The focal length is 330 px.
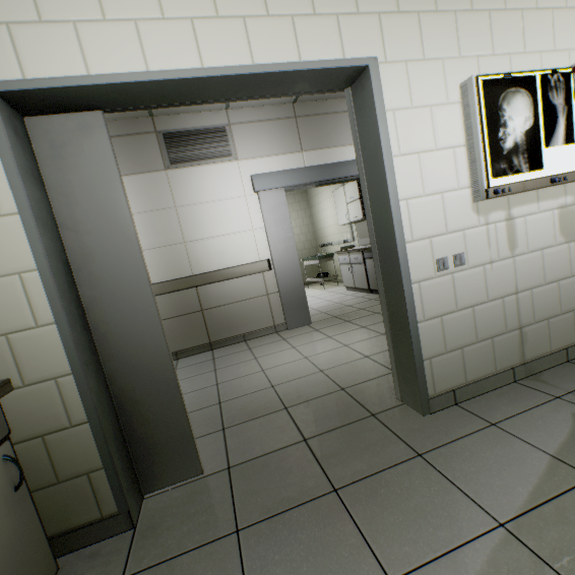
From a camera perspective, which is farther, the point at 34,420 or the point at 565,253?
the point at 565,253

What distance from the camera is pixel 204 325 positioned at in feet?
15.8

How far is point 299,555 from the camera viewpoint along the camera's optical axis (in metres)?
1.28

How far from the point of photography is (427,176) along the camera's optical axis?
196 centimetres

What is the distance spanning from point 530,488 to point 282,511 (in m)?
1.11

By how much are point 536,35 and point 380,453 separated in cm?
276

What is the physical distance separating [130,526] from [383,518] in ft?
4.14

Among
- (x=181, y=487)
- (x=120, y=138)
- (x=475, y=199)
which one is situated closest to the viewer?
(x=181, y=487)

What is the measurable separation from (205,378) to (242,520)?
2251 millimetres

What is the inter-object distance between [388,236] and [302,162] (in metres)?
3.47

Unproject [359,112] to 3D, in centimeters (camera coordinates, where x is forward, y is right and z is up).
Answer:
(200, 43, 105)

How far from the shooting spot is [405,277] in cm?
195

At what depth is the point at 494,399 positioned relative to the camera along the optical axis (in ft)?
6.74

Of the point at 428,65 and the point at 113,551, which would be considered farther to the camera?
the point at 428,65

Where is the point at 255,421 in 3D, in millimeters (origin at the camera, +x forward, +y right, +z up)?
(2449, -243, -1027)

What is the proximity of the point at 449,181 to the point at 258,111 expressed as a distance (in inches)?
145

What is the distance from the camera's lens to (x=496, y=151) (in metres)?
1.96

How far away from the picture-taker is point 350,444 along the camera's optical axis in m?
1.92

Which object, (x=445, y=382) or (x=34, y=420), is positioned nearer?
(x=34, y=420)

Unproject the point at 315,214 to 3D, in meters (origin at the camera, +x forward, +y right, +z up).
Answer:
(10.03, 0.86, 2.19)

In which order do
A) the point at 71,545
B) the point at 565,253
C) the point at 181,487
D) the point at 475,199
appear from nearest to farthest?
the point at 71,545 < the point at 181,487 < the point at 475,199 < the point at 565,253

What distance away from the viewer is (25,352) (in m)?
1.49

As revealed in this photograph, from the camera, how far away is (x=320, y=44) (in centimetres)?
175
